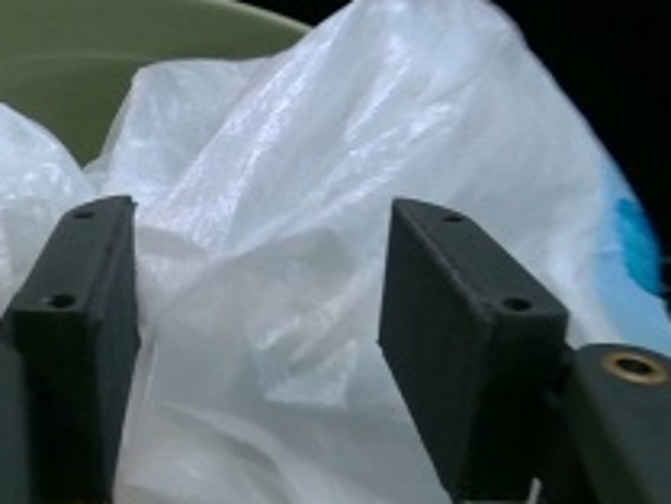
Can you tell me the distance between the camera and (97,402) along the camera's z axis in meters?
0.075

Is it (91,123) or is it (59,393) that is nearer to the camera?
(59,393)

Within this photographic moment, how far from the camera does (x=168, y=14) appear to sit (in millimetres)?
294

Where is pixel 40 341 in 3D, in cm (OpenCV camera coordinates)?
(-3.2, 1.0, 7.2)

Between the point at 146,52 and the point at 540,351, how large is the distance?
261mm

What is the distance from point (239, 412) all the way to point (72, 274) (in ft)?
0.179

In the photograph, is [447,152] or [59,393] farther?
[447,152]

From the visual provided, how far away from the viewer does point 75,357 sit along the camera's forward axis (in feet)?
0.238

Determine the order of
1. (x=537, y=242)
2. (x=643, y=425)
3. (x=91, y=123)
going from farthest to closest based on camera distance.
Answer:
(x=91, y=123) → (x=537, y=242) → (x=643, y=425)

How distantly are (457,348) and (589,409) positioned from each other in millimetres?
18

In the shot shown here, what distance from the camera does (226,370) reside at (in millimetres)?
125

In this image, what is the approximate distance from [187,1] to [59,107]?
0.233 feet

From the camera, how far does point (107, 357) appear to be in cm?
8.0

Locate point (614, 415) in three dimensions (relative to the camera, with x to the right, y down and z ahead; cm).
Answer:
(2.6, 1.6, 7.0)

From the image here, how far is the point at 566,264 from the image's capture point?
161mm

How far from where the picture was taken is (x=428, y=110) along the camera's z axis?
0.170 m

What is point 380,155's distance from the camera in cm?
16.0

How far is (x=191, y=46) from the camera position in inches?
11.96

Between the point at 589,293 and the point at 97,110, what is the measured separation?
0.728 feet

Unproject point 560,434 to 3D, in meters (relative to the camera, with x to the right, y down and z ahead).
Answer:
(0.024, 0.020, 0.081)

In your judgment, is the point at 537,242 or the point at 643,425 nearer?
the point at 643,425

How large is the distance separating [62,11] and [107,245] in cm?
21.9

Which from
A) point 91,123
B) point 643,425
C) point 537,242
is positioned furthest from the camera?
point 91,123
